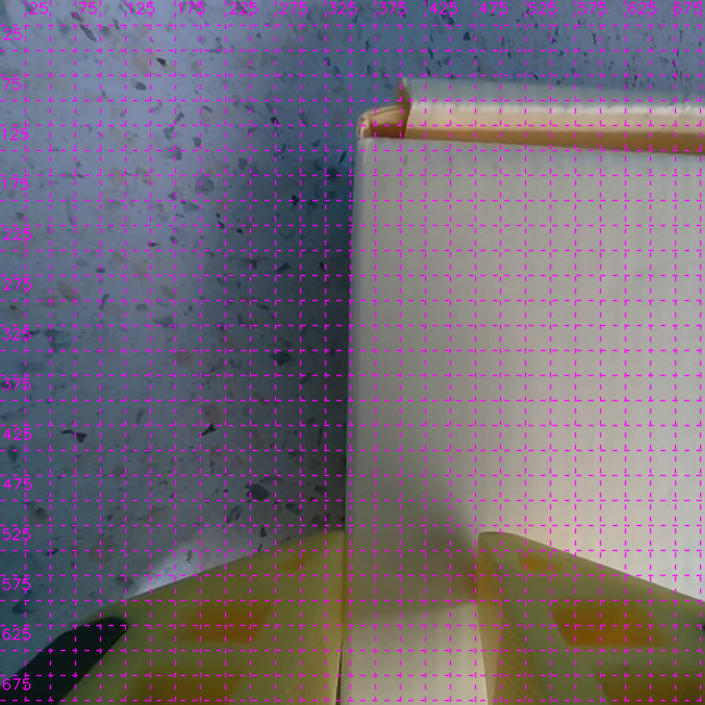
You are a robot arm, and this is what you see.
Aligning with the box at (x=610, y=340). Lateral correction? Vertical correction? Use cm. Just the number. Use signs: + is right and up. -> [3.3, 3.0]
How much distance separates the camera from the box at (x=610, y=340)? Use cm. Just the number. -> 9.7
